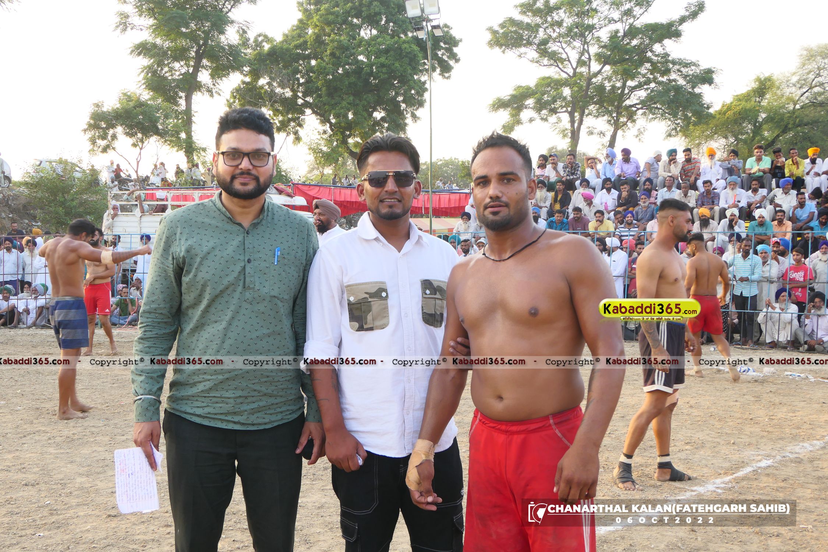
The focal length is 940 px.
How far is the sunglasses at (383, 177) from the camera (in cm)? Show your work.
Opposite edges: (361, 178), (415, 178)
Real size ≈ 15.3 cm
Apparent size = 415 - 361 = 54 px
Depth = focal length × real size / apparent size = 940 × 15.3 / 54 = 266.3 cm
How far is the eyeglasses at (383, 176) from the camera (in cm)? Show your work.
Opposite edges: (362, 178), (415, 178)
Real size ≈ 15.2 cm
Apparent size = 415 - 362 = 53 px
Depth = focal length × real size / apparent size = 940 × 15.2 / 53 = 269.6 cm
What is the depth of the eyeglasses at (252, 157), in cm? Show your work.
Opposite edges: (217, 152), (271, 154)
Real size ≈ 14.7 cm
Apparent size = √((271 - 217)² + (154 - 152)²) = 54 px
Depth = focal length × real size / apparent size = 940 × 14.7 / 54 = 255.9 cm
